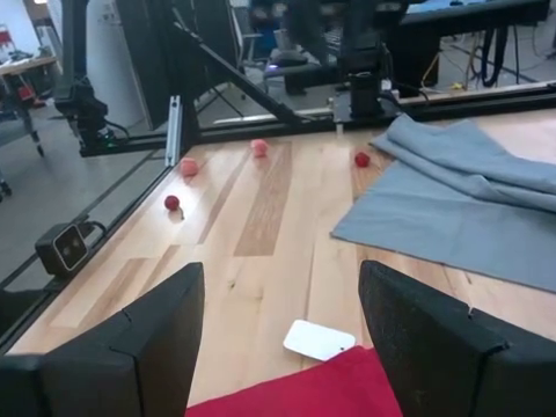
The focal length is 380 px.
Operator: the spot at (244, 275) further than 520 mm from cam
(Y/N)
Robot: N
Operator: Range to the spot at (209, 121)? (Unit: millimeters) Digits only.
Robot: 902
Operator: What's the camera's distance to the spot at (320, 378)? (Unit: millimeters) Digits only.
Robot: 261
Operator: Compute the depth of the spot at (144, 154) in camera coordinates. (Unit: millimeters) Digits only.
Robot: 811
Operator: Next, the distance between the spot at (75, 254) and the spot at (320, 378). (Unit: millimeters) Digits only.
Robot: 317
